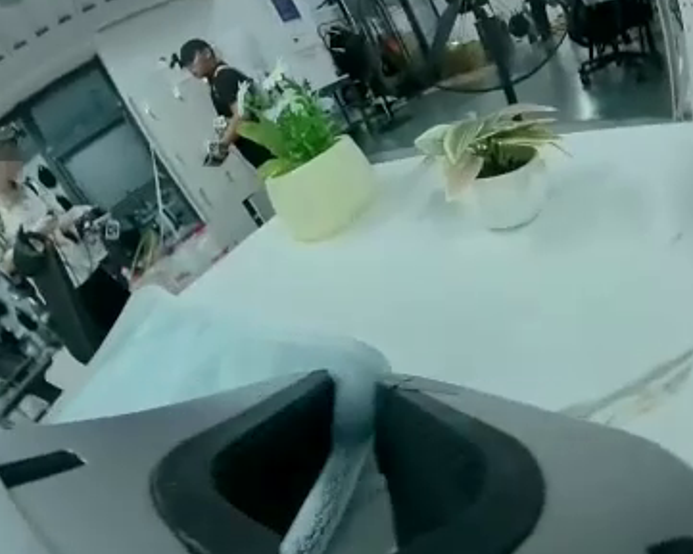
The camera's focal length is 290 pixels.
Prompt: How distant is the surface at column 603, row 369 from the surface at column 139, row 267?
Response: 3.110 m or so.

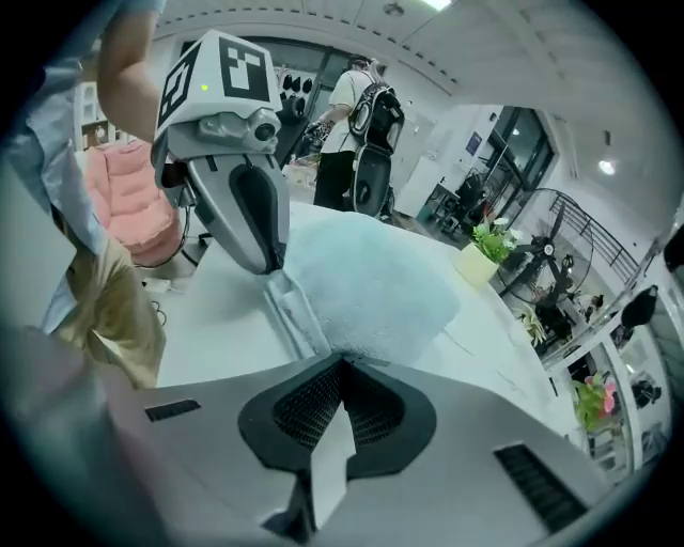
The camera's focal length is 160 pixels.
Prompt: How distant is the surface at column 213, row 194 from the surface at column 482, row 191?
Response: 4.254 m or so.

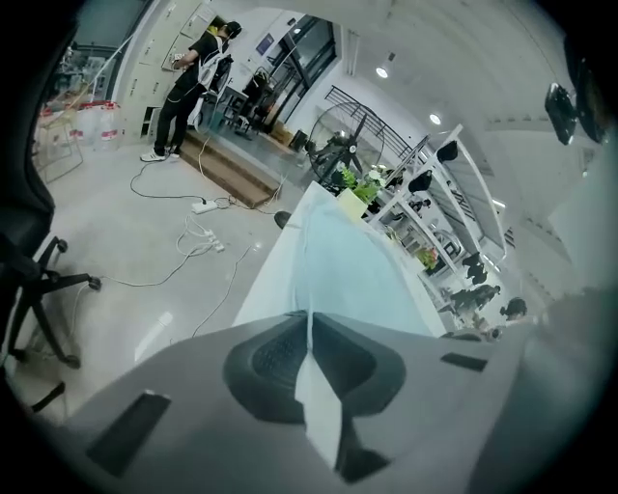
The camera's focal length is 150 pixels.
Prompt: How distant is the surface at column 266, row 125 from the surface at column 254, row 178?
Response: 4.164 m or so.

